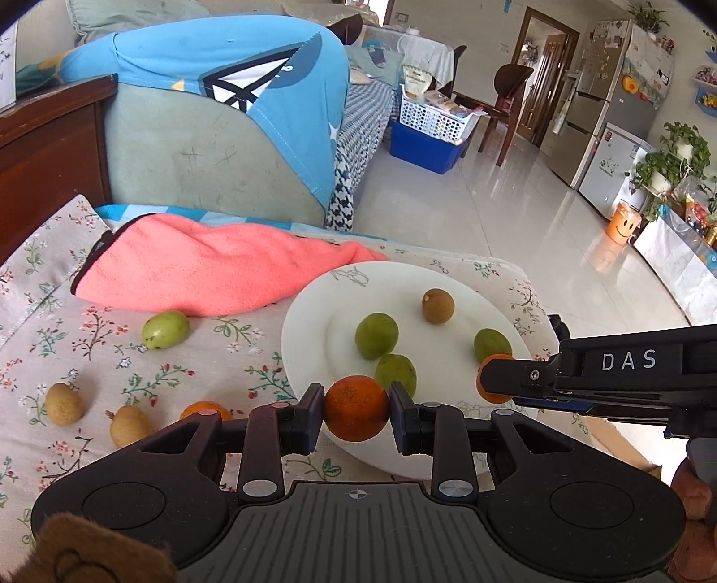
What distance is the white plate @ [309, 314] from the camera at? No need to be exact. 251 millimeters.
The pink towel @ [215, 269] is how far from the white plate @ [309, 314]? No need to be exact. 86 millimeters.
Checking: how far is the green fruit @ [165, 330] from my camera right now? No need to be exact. 204 millimeters.
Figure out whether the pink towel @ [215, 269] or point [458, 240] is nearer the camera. The pink towel @ [215, 269].
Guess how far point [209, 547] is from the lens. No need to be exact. 42 millimeters.
